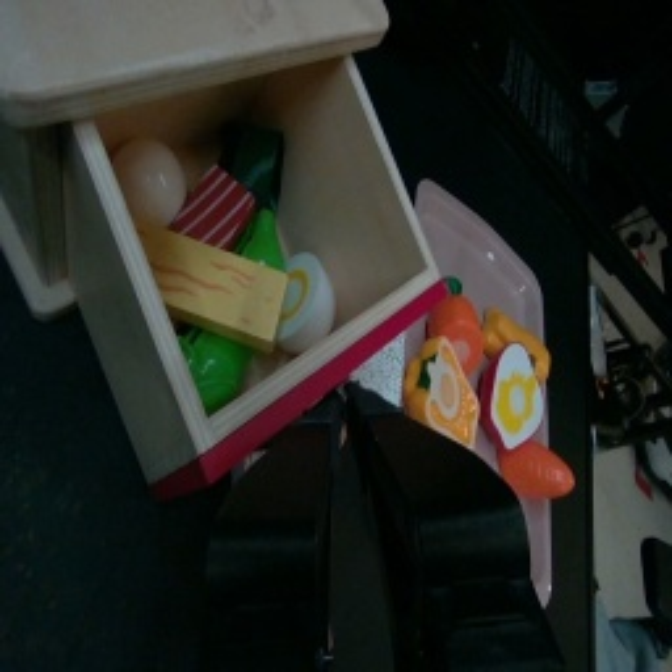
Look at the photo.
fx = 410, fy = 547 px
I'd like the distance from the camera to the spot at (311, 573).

Around 7.0 cm

